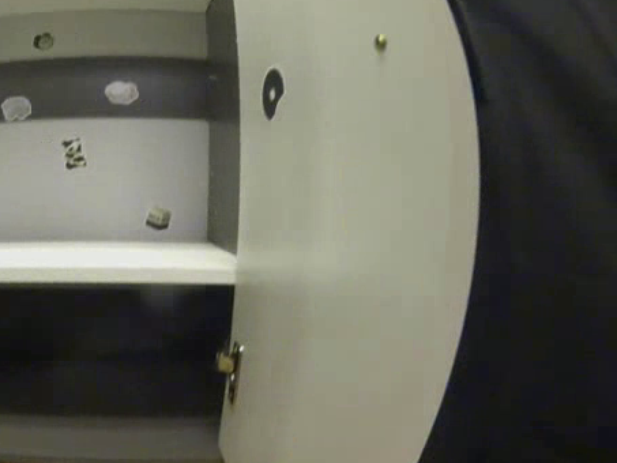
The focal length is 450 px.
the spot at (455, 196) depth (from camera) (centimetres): 15.7
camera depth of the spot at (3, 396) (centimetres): 38.9
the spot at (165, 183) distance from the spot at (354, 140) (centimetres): 48.3
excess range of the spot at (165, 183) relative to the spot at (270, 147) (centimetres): 30.8
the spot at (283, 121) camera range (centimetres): 30.4
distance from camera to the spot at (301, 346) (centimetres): 26.5
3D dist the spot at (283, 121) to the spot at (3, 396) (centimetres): 47.7
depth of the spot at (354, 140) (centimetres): 22.0
